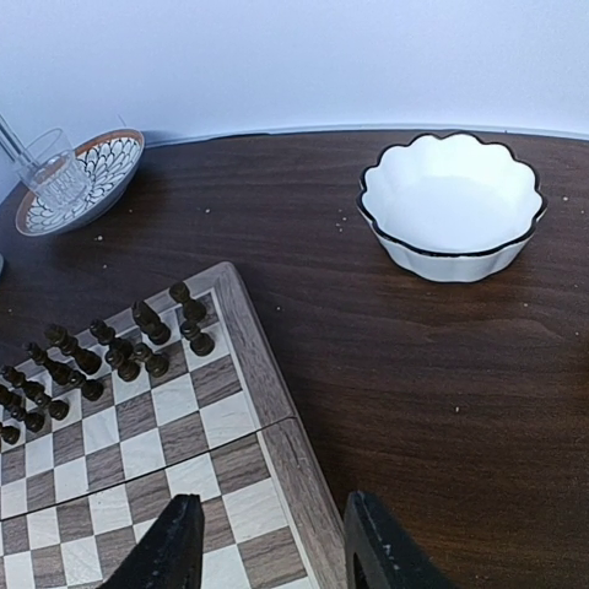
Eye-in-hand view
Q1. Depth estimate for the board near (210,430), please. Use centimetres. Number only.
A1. 24.1

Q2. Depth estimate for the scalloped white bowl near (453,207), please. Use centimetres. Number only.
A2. 31.1

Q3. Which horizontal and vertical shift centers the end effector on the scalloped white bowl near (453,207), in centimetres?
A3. right: 14.9 and up: 2.4

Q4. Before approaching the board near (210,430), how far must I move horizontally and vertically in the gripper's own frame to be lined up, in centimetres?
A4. left: 3.7 and down: 8.7

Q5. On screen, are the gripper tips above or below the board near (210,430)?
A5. below

